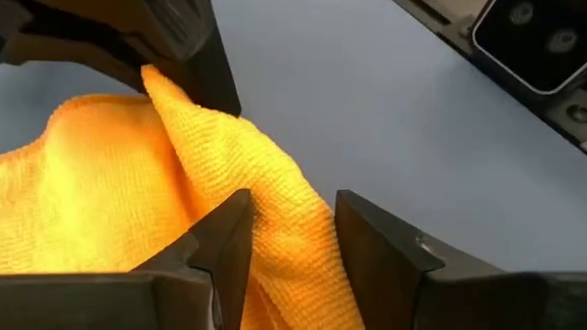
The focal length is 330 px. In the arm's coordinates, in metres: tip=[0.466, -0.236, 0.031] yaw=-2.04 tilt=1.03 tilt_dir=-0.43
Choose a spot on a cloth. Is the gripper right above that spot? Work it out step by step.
Cloth: at (284, 192)
Where the gripper would land: (293, 207)
Gap right in the image ≈ -0.002 m
Gap up in the image ≈ 0.002 m
Image right, in the arm's axes = (cos(yaw), sin(yaw)) = (cos(-2.04), sin(-2.04)) = (-0.452, -0.892)
Image up, in the arm's axes = (-sin(yaw), cos(yaw)) = (0.892, -0.452)
Move = gap right · image right + gap up · image up = -0.002 · (-0.452, -0.892) + 0.002 · (0.892, -0.452) = (0.003, 0.001) m
New position = tip + move = (0.466, -0.236) + (0.003, 0.001) = (0.469, -0.235) m
Distance to move = √(0.003² + 0.001²) = 0.003 m
Lined up (within 0.02 m)? 0.003 < 0.02, so yes
